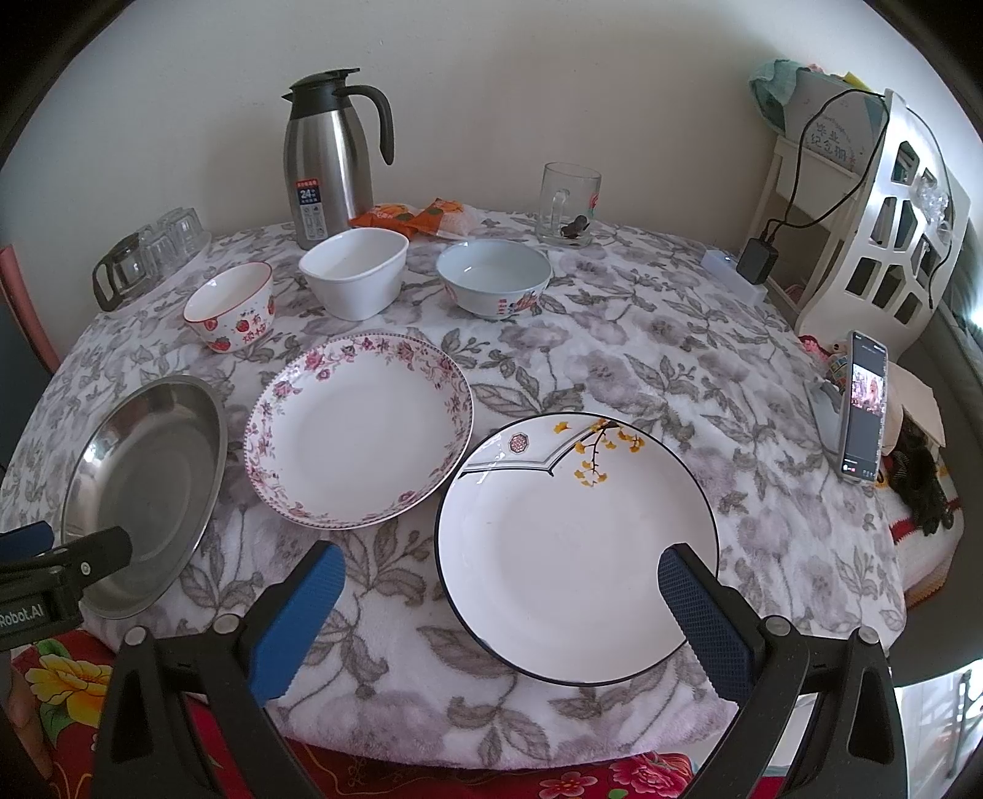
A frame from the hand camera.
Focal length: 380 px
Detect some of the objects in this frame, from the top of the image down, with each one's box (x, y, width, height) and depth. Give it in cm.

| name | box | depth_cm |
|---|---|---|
| clear glass mug | [536, 162, 65, 84] | 41.9 |
| orange snack packet | [409, 198, 72, 41] | 45.3 |
| orange snack packet | [350, 203, 69, 35] | 45.5 |
| black power adapter | [737, 238, 41, 47] | 41.2 |
| light blue bowl | [436, 239, 116, 81] | 37.8 |
| pink floral plate | [244, 332, 229, 198] | 28.1 |
| white plate with black rim | [435, 413, 284, 272] | 24.1 |

